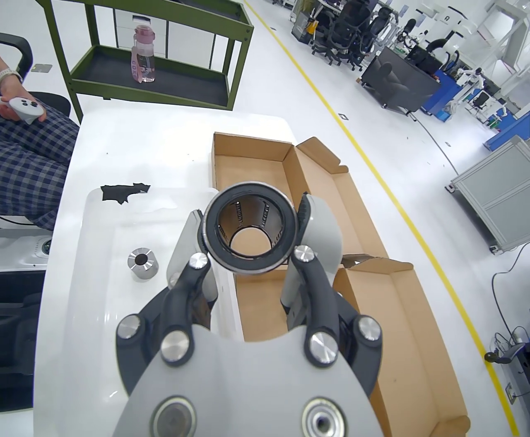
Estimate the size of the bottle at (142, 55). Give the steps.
Real size: about 22.0 cm
Edge pixels: (142, 81), (143, 25)
Size in pixels = sqrt((143 - 142)^2 + (81 - 25)^2) = 56 px
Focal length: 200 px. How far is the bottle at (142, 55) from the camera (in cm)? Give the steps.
Distance = focal length * real size / size in pixels = 200 * 22.0 / 56 = 78.6 cm
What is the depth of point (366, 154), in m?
2.00
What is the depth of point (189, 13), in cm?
59.6
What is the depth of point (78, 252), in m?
0.24
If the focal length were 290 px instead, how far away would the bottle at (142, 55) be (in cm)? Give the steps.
Distance = focal length * real size / size in pixels = 290 * 22.0 / 56 = 113.9 cm
